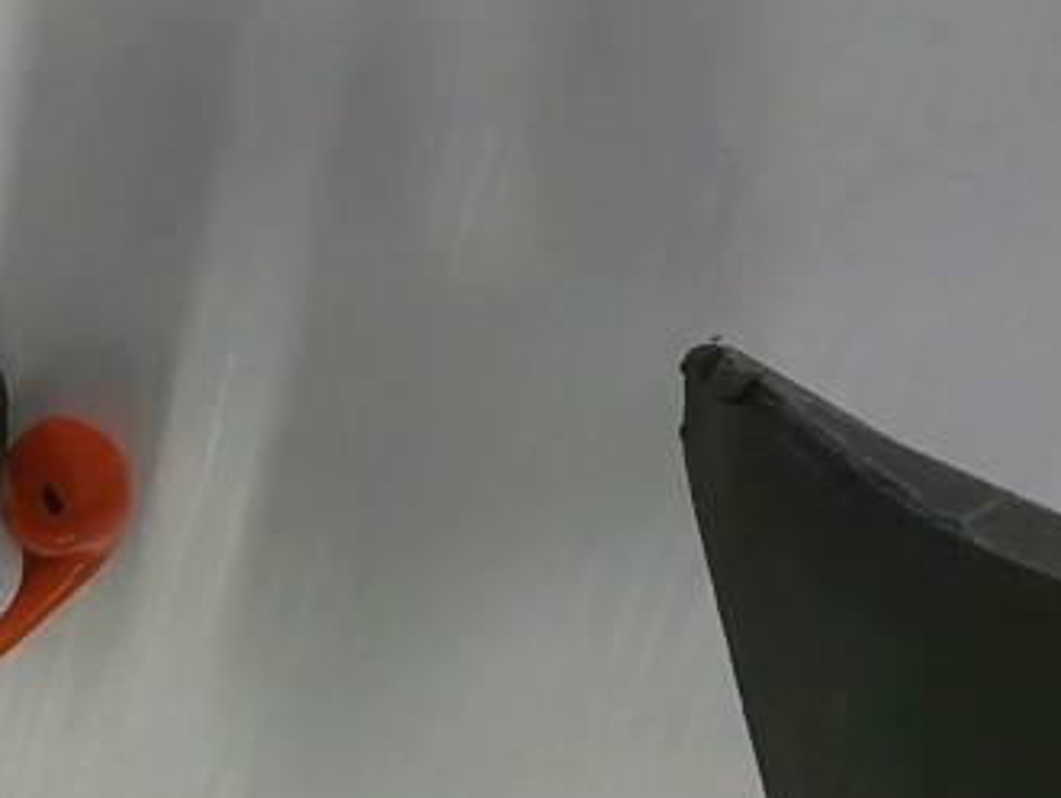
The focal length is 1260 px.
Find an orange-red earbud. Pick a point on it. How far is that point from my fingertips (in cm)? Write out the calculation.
Where the fingertips would meet: at (341, 371), depth ~ 14.9 cm
Orange-red earbud: at (69, 474), depth ~ 15.4 cm
Ahead = object depth - fingertip depth = 15.4 - 14.9 = 0.5 cm
Right of the fingertips ~ -3.3 cm
Down from the fingertips ~ 1.3 cm
Total distance = sqrt(ahead**2 + right**2 + down**2) = sqrt(0.5**2 + (-3.3)**2 + 1.3**2) = 3.6 cm
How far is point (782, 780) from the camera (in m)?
0.12
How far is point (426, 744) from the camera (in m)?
0.17
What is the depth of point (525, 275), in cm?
15.8
